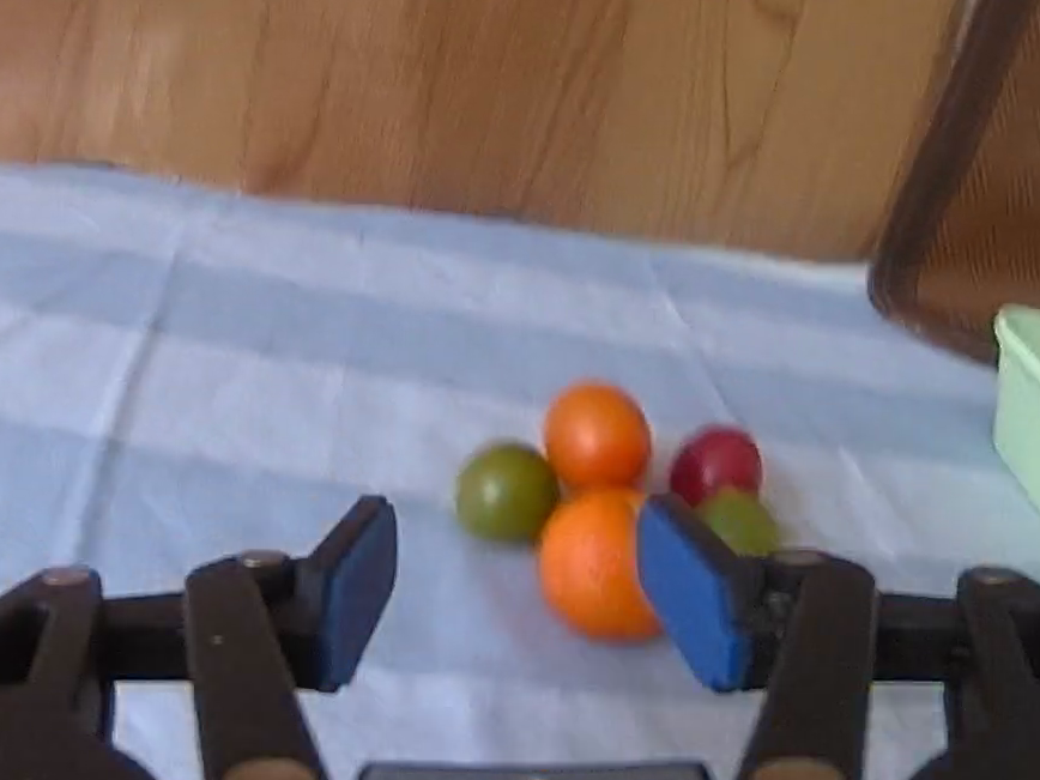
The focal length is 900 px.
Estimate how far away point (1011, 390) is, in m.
0.342
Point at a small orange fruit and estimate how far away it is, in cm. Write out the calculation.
Location: (586, 552)
Edges: (584, 492), (604, 638)
Apparent span = √((604 - 584)² + (638 - 492)²) = 147 px
Real span ≈ 3.7 cm
Distance from the camera = focal length · real span / apparent span = 900 · 3.7 / 147 = 22.7 cm
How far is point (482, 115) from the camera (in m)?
0.448
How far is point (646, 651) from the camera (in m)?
0.220
